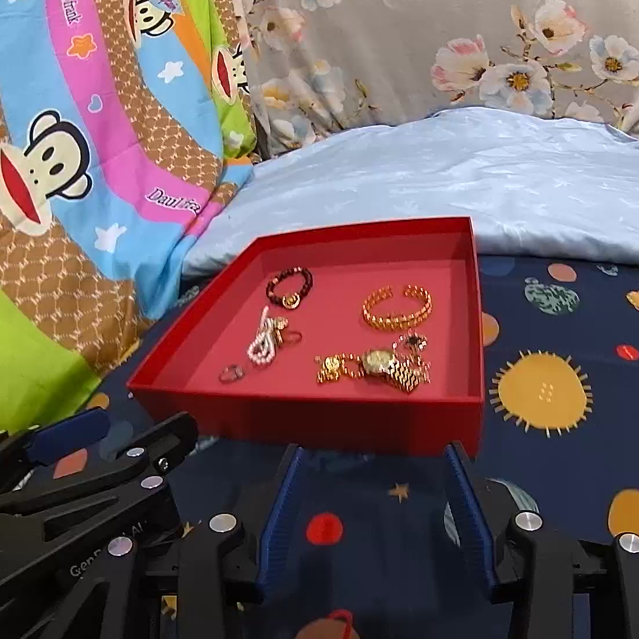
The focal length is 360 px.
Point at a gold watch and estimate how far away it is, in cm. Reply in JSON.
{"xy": [379, 363], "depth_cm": 24.1}
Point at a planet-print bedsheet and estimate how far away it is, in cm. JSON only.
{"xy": [634, 410], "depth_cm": 18.9}
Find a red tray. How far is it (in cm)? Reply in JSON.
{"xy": [279, 403], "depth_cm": 18.6}
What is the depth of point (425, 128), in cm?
85.5
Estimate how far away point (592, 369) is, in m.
0.221
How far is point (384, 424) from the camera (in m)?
0.181
